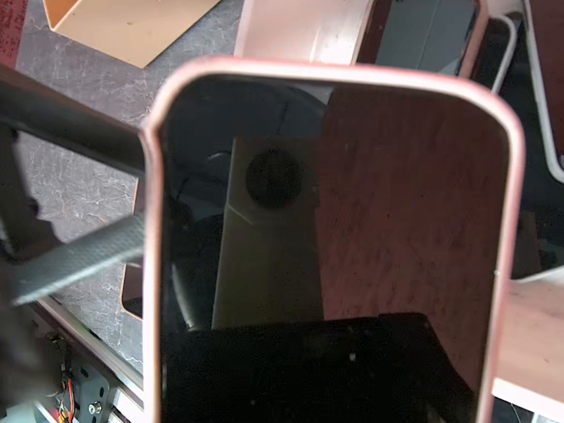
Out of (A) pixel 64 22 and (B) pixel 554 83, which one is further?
(A) pixel 64 22

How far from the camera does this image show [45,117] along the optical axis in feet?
0.329

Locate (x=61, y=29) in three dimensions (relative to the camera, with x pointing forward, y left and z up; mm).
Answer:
(349, 187, 145)

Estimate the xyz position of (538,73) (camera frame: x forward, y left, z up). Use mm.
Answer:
(208, -149, 74)

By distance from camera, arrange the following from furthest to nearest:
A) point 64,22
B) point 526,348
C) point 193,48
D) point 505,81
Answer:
point 193,48 → point 64,22 → point 505,81 → point 526,348

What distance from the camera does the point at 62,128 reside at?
99mm

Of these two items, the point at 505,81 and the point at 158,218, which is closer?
the point at 158,218

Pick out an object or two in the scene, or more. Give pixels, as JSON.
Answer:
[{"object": "pink-cased phone", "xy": [323, 252]}]

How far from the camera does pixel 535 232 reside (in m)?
0.215

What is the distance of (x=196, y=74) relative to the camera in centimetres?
7.4

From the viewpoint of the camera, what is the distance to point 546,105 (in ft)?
0.670

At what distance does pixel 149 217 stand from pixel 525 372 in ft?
0.615

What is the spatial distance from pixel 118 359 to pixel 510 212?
447mm

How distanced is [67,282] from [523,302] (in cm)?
24.0

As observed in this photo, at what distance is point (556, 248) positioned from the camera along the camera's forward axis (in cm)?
20.9

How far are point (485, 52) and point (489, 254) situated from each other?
0.620ft

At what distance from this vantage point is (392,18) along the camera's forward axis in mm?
251

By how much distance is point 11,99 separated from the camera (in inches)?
4.00
